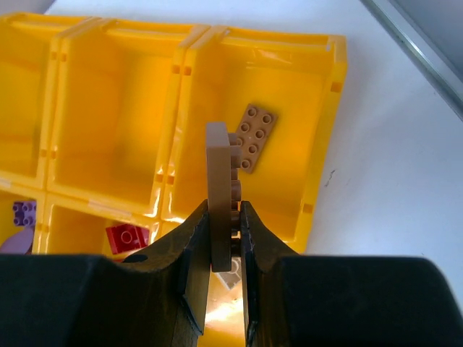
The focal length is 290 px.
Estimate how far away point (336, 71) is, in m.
0.20
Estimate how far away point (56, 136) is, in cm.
25.4
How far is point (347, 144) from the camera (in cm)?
27.0
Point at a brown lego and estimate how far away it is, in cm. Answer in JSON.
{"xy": [257, 122], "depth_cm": 27.8}
